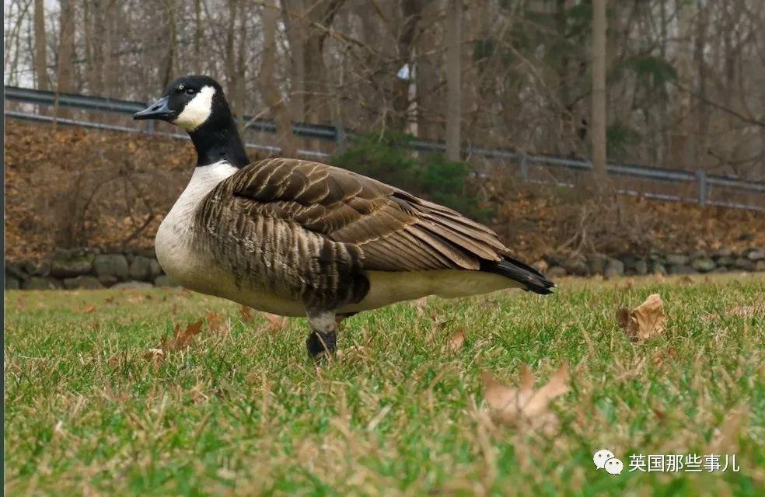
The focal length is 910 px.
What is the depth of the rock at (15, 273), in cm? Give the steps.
Endpoints: (5, 275), (28, 275)
Actual size ≈ 36.9 cm
Apparent size = 28 - 5 = 23 px
Distance from the camera = focal length × actual size / apparent size = 910 × 36.9 / 23 = 1460.0 cm
